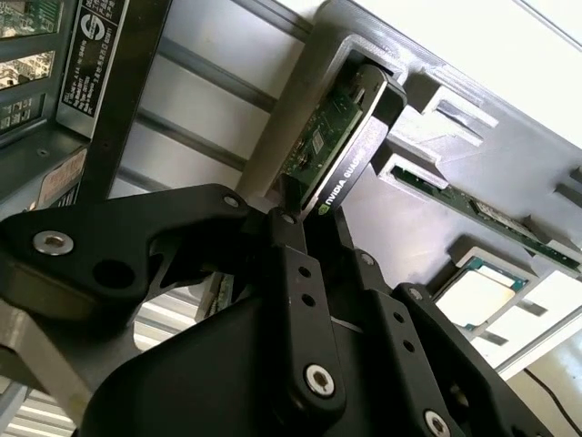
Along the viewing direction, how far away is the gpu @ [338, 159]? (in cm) 12.9 centimetres
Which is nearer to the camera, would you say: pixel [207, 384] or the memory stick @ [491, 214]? Pixel [207, 384]
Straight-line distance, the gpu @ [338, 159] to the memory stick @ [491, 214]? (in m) 0.123 metres
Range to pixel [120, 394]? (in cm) 5.2 centimetres
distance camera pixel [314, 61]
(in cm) 16.9 centimetres
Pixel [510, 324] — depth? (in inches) 10.9 inches
